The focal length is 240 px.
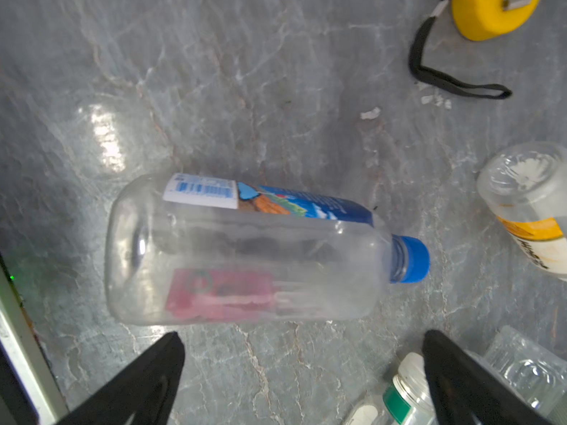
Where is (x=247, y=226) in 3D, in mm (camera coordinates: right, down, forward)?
(-16, 6, 115)

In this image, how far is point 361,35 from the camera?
0.154 meters

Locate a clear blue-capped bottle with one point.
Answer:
[246,250]

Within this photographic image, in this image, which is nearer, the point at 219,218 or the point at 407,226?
the point at 219,218

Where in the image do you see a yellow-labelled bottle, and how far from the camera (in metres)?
(546, 216), 0.172 metres

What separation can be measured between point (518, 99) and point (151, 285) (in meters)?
0.301

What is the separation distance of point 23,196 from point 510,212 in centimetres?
32.1

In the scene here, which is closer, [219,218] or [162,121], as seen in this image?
[219,218]

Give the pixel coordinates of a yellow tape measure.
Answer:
(489, 14)

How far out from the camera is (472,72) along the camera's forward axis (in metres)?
0.180

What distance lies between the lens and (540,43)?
18.7 centimetres

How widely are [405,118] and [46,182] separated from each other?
0.230 m

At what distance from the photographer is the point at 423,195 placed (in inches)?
7.90

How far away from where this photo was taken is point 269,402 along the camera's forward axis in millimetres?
220

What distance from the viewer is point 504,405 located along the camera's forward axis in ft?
0.191

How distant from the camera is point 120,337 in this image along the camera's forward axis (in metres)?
0.173

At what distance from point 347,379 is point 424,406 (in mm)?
67

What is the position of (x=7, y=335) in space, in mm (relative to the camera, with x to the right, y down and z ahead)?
(-161, 68, 152)

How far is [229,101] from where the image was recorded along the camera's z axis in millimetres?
147

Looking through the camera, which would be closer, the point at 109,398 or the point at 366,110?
the point at 109,398
